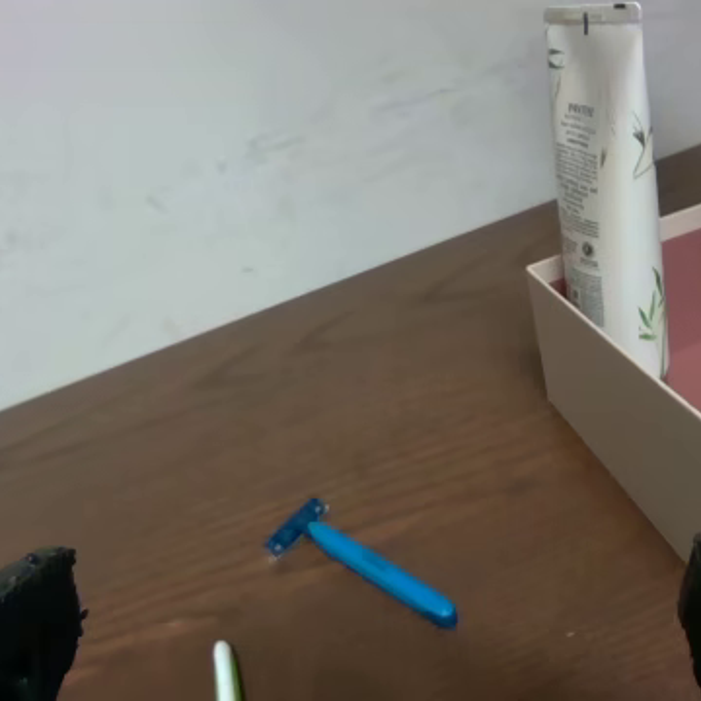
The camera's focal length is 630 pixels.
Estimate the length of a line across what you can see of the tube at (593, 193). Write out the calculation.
True size ≈ 4.8 cm
Opposite edges: (557, 197), (654, 189)
Apparent size = √((654 - 557)² + (197 - 189)²) = 97 px
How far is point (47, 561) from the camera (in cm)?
8.8
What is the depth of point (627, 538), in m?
0.289
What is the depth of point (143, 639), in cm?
31.9
